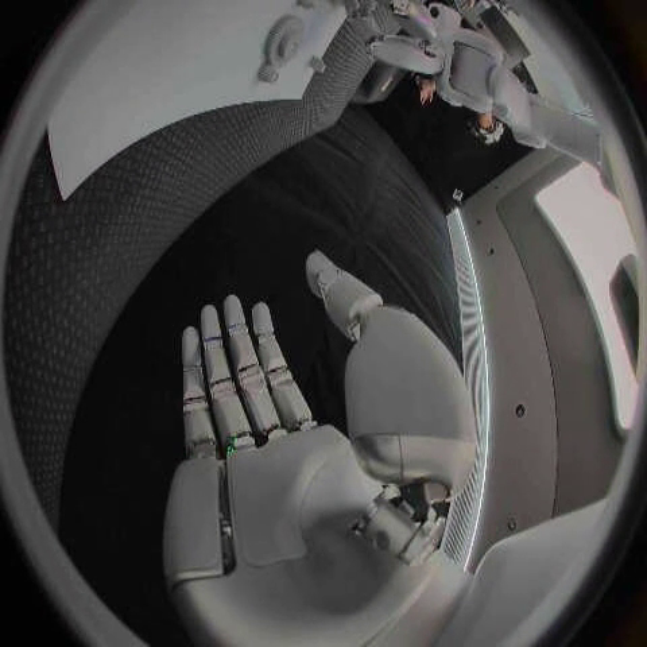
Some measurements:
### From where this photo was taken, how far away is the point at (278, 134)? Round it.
12 inches

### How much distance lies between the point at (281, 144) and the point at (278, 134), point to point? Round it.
2 inches

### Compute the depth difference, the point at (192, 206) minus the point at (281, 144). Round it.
-5 inches

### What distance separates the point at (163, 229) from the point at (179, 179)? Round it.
2 inches

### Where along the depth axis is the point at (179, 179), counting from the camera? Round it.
6 inches

